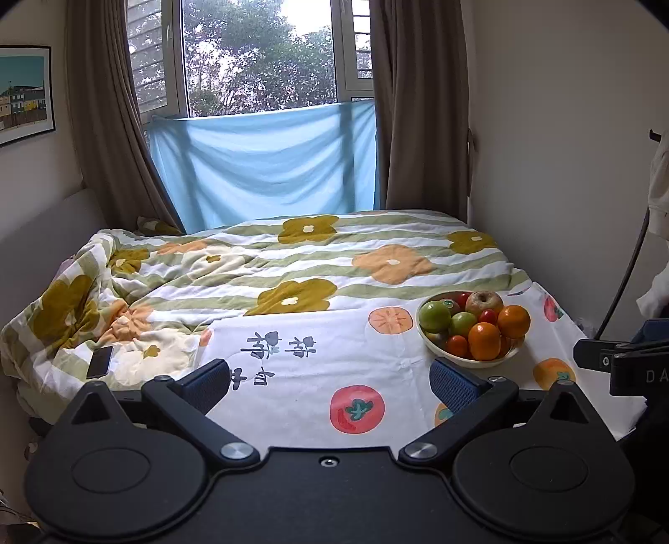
[request] Quick one: depth of point column 441, row 250 in inches?
[reply] ~46.6 inches.
[request] Quick one: depth of point column 252, row 345 in inches?
[reply] ~21.0 inches.
[request] Quick one: depth of point column 323, row 308 in inches?
[reply] ~35.0 inches.
[request] Quick one: depth of point column 67, row 354 in inches?
[reply] ~27.5 inches.
[request] Quick one: depth of point column 151, row 259 in inches?
[reply] ~47.0 inches.
[request] Quick one: depth of point column 514, row 252 in inches?
[reply] ~49.3 inches.
